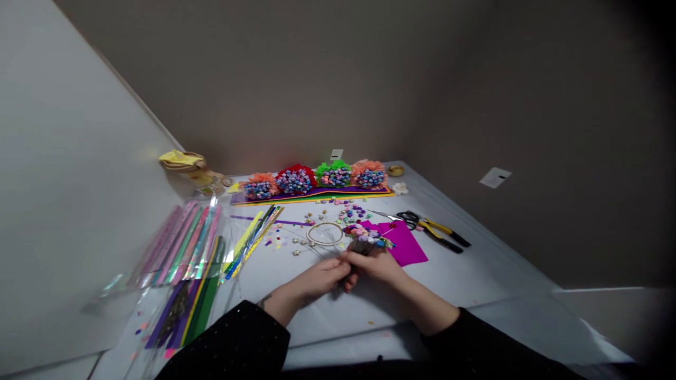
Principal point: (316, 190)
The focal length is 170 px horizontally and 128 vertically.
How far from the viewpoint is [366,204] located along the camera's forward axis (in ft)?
1.657

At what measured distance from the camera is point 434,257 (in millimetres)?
376

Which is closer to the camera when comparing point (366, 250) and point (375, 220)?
point (366, 250)

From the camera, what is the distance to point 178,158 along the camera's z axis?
420mm

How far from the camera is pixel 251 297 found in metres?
0.322

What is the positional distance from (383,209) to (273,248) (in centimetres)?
33.3

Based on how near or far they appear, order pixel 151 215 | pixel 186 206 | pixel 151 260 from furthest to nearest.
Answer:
1. pixel 186 206
2. pixel 151 215
3. pixel 151 260

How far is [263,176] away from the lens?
19.21 inches

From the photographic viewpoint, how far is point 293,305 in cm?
25.7

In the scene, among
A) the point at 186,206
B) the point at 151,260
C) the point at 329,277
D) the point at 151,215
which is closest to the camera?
the point at 329,277

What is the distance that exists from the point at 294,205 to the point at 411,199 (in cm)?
36.7

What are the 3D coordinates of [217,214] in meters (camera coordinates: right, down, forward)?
(-0.274, 0.088, 0.460)

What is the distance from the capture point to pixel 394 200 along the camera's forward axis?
1.708ft

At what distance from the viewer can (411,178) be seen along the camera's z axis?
1.957 ft

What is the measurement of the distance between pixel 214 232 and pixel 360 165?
1.589 feet

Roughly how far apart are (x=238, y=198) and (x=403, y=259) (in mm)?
463

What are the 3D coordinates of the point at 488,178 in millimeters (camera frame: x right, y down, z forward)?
(421, -38, 405)

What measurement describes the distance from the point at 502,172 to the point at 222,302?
0.701 metres

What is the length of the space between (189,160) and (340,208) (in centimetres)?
43.5

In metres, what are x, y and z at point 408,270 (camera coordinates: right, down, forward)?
(0.198, 0.230, 0.356)

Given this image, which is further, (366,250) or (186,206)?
(186,206)

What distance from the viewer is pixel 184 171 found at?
42.2 cm

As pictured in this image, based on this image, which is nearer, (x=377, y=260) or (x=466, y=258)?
(x=377, y=260)
